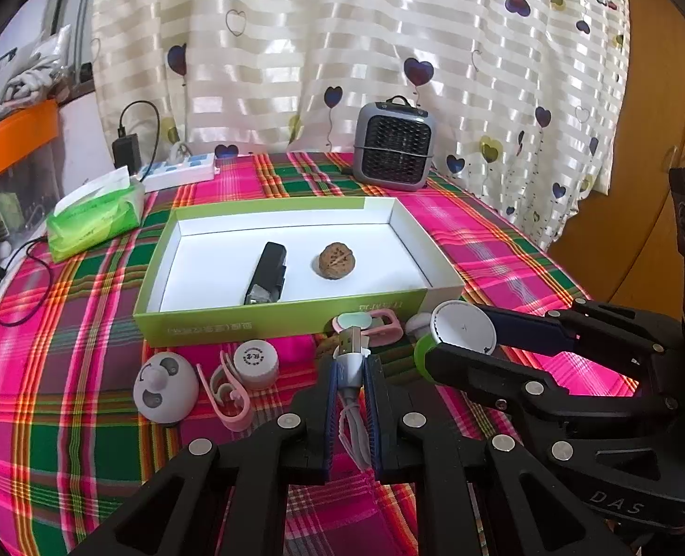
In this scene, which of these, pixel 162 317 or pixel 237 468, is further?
pixel 162 317

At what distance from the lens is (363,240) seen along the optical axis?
0.301 meters

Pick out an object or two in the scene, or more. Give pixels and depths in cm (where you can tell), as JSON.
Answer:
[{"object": "shallow green-and-white cardboard box", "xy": [279, 319], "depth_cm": 18.1}, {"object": "walnut", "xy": [335, 261], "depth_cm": 23.3}, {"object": "white USB cable", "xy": [351, 347]}]

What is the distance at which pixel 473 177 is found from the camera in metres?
0.652

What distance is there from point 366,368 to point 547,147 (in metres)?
0.920

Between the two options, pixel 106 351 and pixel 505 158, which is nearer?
pixel 106 351

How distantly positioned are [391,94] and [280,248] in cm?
46.8

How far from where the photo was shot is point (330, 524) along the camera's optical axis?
0.106 m

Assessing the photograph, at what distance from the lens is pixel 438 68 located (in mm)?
451

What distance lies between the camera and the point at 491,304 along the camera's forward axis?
24.8cm

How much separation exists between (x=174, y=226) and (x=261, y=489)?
0.263m

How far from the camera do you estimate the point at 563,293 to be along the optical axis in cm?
28.1

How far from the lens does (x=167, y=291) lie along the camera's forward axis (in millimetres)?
211

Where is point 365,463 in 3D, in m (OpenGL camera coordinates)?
(0.009, -0.075, -0.100)

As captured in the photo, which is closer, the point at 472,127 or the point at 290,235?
the point at 290,235

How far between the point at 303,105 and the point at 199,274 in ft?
1.265

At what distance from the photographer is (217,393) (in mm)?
146

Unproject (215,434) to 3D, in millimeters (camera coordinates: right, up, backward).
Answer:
(-73, -89, -136)
